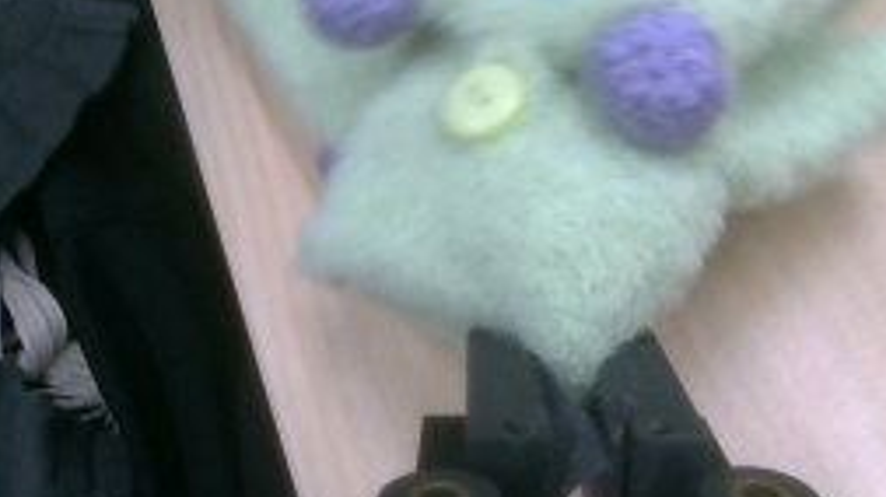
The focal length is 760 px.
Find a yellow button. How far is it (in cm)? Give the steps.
Location: (485, 96)
Edge pixels: (452, 133), (514, 72)
Size in pixels = sqrt((514 - 452)^2 + (133 - 72)^2) = 87 px
Real size ≈ 1.0 cm
Depth = focal length * real size / size in pixels = 760 * 1.0 / 87 = 8.7 cm
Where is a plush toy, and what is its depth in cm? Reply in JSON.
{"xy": [572, 78], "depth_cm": 9.1}
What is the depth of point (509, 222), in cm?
8.7
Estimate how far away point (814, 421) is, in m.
0.125
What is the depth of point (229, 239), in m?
0.152
